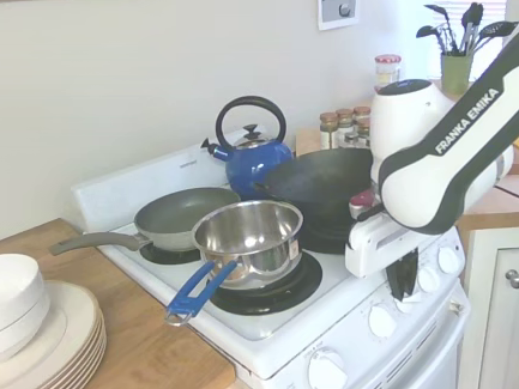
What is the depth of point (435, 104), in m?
0.558
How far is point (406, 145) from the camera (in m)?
0.583
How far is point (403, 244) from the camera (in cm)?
67.4
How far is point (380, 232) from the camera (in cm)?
63.3
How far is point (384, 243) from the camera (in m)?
0.650
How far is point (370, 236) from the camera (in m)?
0.624
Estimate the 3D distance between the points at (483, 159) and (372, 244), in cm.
23.9
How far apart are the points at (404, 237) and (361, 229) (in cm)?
8.1
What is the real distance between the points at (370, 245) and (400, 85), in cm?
21.4
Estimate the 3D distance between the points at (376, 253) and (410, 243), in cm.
6.9
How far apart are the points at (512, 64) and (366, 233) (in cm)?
30.2
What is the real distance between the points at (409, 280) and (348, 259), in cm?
13.5
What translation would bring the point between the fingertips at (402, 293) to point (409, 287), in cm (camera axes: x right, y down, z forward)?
0.8, -1.3, -1.5
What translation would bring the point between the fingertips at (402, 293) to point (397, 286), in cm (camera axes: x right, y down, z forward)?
-1.2, -1.6, -1.7
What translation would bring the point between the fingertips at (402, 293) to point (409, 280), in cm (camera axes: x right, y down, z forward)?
0.6, -2.6, -2.2
